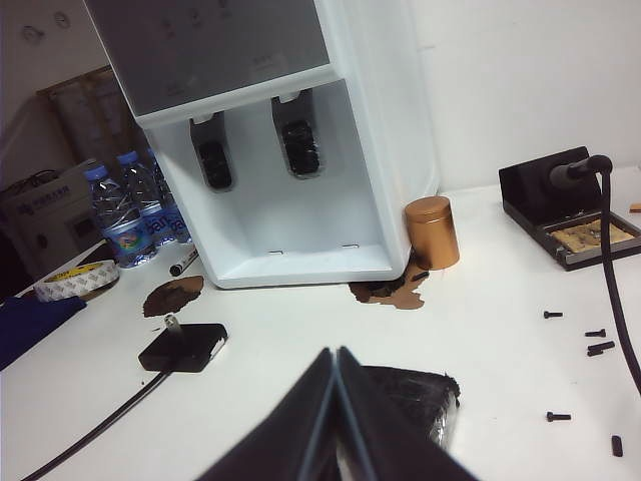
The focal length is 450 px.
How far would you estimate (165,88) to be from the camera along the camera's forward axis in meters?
0.43

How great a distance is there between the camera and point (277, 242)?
0.55m

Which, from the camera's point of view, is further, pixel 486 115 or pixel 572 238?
pixel 486 115

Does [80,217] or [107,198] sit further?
[80,217]

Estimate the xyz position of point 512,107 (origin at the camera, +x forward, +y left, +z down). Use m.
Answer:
(0.569, -0.231, -0.164)

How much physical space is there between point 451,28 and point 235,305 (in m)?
0.41

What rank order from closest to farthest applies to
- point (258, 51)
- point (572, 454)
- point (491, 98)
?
point (572, 454) → point (258, 51) → point (491, 98)

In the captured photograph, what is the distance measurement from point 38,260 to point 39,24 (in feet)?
3.79

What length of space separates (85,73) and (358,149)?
2286 mm

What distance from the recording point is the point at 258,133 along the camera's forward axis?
1.554 ft

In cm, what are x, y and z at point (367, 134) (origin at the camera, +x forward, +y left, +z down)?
(38.9, -3.5, -8.9)

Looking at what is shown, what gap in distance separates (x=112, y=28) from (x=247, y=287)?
301 mm

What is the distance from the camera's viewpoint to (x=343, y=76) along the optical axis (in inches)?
14.55

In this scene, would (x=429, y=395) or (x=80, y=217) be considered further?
(x=80, y=217)

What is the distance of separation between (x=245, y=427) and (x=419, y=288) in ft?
0.65

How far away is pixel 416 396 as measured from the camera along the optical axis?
0.28 metres

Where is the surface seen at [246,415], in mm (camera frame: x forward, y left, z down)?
(355, 62, 136)

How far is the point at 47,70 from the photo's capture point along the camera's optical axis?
6.934 feet

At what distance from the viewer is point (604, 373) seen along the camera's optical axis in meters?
0.30

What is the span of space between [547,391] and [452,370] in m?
0.06

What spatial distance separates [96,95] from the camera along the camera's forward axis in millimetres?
2040

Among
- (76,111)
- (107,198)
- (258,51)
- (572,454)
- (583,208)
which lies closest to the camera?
(572,454)

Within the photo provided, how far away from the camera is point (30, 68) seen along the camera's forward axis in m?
2.05
